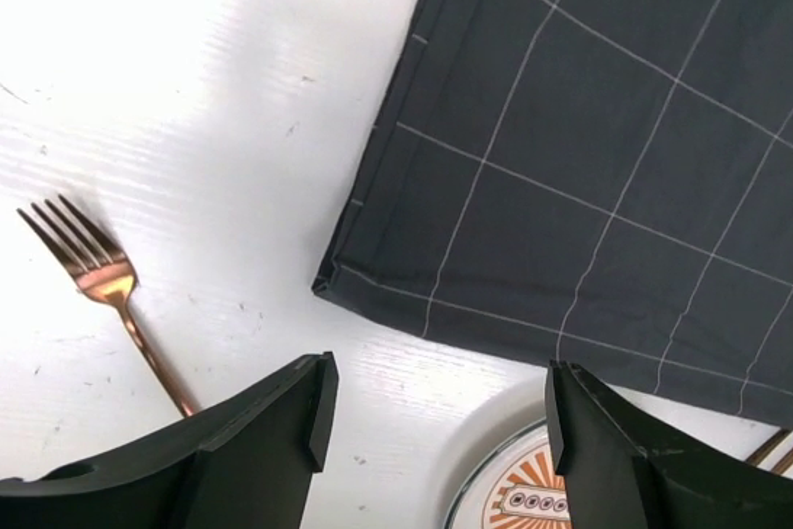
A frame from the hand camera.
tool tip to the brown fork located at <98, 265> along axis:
10.9 cm
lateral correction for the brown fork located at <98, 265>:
left
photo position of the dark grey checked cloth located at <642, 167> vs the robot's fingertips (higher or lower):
higher
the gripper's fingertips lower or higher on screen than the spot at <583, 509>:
higher
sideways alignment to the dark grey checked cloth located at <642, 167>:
12.0 cm to the right
